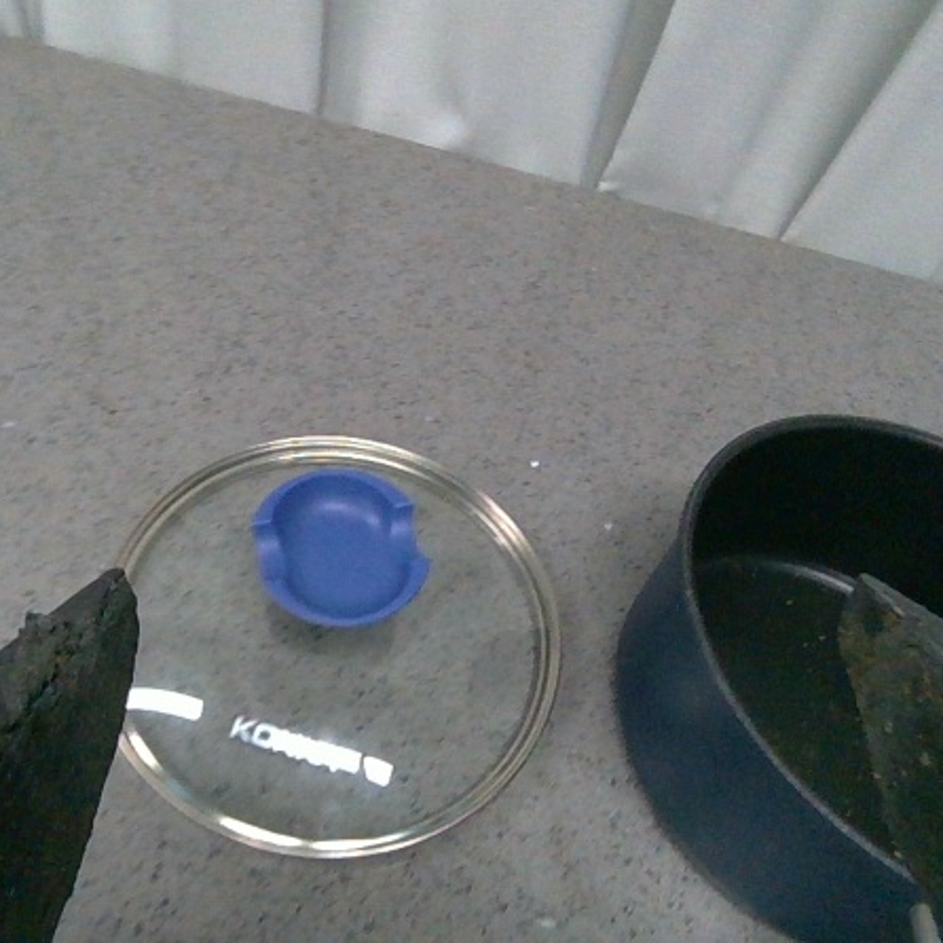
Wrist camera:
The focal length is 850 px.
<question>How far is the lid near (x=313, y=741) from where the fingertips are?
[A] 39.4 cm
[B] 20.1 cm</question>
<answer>[B] 20.1 cm</answer>
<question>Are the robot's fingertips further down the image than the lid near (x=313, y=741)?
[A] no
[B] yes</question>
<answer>[A] no</answer>
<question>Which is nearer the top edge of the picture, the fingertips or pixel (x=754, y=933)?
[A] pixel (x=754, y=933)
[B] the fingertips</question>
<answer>[B] the fingertips</answer>
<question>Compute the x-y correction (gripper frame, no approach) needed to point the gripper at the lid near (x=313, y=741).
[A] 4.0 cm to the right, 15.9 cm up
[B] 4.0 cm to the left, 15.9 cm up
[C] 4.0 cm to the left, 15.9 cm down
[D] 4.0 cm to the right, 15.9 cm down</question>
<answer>[C] 4.0 cm to the left, 15.9 cm down</answer>
